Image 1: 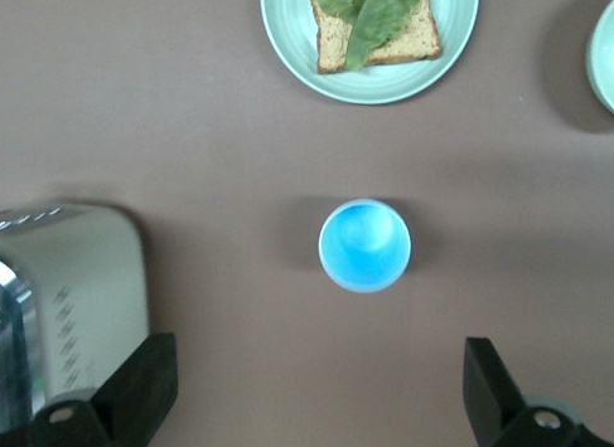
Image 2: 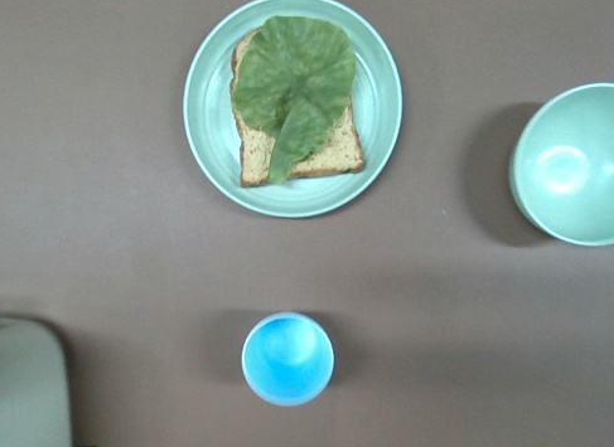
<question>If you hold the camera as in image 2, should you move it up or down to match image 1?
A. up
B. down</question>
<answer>B</answer>
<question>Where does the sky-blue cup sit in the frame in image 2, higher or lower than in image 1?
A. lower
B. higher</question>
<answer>A</answer>
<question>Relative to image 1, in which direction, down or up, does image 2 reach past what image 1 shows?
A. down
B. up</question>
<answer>B</answer>
